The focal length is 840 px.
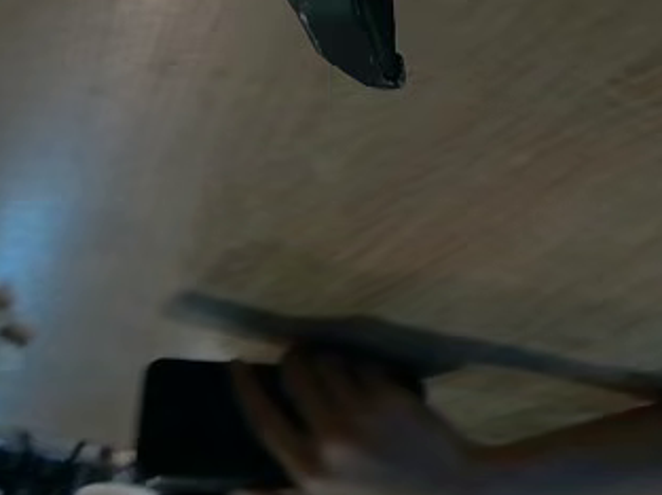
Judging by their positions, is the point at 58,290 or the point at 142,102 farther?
the point at 58,290

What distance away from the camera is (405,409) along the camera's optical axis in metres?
0.431

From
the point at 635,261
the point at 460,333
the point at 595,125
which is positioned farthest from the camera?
the point at 460,333

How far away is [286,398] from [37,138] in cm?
20.6

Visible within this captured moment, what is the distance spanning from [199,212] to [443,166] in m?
0.108

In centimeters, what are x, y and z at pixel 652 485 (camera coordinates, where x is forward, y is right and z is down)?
(43.1, 16.6, 12.4)

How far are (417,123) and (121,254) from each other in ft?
0.627

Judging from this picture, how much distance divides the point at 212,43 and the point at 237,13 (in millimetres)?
17

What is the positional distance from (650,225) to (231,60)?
148mm

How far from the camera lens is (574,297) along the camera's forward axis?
349 mm

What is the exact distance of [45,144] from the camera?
0.994 ft

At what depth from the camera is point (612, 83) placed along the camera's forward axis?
0.685 ft

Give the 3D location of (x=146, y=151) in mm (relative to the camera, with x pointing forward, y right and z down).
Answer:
(294, -60, -33)

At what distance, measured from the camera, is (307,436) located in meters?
0.439

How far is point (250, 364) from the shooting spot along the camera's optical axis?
472mm

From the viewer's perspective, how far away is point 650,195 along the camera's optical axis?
0.258 metres

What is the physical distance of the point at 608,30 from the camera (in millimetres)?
190

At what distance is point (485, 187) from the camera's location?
273 mm

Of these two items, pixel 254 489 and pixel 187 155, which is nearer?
pixel 187 155

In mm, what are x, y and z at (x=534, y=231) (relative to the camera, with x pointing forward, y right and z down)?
(298, 72, -6)

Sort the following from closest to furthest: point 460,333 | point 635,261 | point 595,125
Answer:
point 595,125
point 635,261
point 460,333

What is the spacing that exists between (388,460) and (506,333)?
0.084 metres
